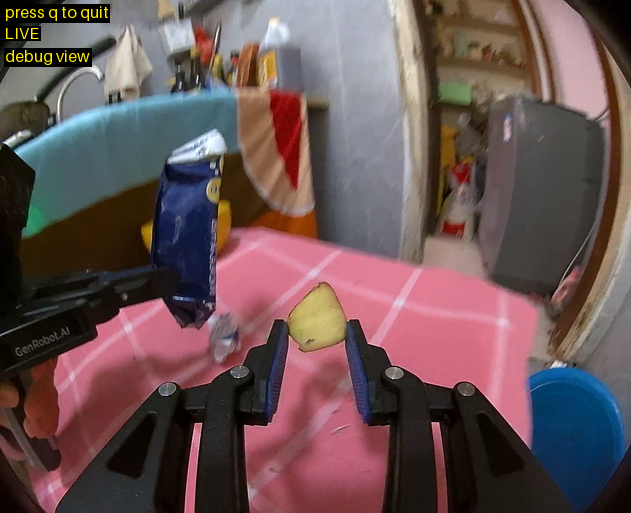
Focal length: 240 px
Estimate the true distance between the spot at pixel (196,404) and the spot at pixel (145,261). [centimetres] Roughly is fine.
35 cm
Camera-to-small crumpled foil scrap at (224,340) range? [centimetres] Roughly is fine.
18 cm
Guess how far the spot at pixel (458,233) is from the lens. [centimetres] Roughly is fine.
133 cm
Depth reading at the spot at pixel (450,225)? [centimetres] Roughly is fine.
134 cm
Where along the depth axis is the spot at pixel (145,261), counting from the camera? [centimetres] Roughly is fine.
32 cm
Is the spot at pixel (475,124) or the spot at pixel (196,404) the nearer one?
The spot at pixel (196,404)
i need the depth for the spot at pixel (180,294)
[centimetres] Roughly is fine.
14 cm
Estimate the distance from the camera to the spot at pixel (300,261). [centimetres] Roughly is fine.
31 cm
